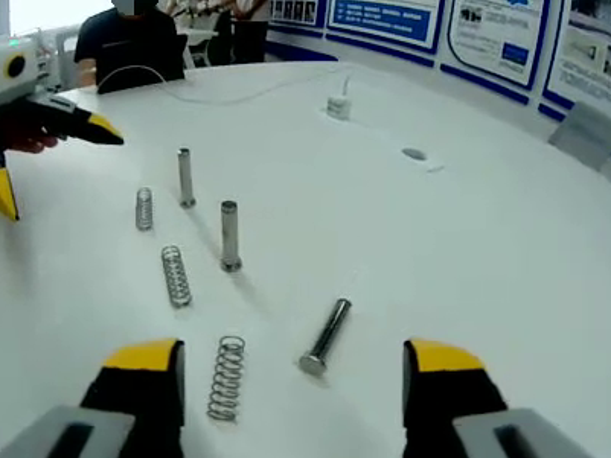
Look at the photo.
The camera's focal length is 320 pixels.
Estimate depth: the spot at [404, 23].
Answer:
~6.6ft
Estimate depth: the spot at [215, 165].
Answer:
~1.2ft
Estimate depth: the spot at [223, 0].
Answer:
~6.9ft
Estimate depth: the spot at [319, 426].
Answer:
~0.5ft
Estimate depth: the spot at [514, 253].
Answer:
~1.0ft
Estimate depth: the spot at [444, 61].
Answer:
~6.3ft
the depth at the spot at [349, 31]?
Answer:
~8.1ft
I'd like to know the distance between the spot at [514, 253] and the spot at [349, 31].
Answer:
~9.2ft
